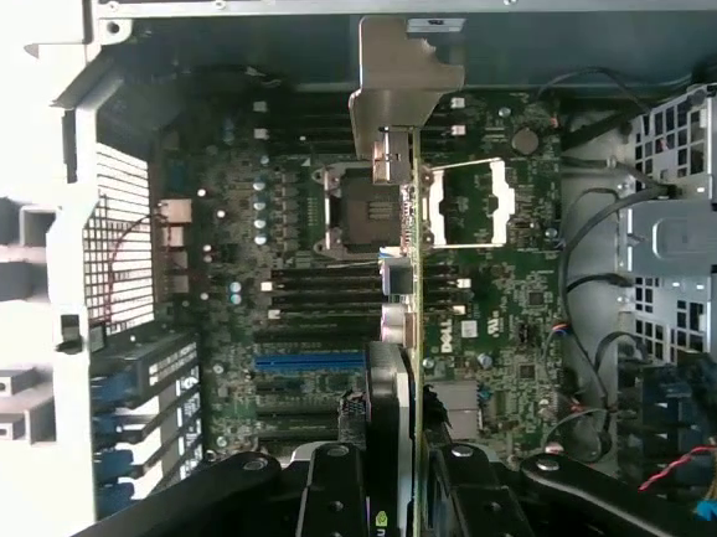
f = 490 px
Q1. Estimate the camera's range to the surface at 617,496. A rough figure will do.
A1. 9cm

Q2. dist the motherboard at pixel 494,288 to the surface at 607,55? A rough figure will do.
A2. 18cm

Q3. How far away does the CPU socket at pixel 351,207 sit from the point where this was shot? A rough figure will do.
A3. 38cm

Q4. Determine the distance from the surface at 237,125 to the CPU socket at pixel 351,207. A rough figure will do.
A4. 11cm

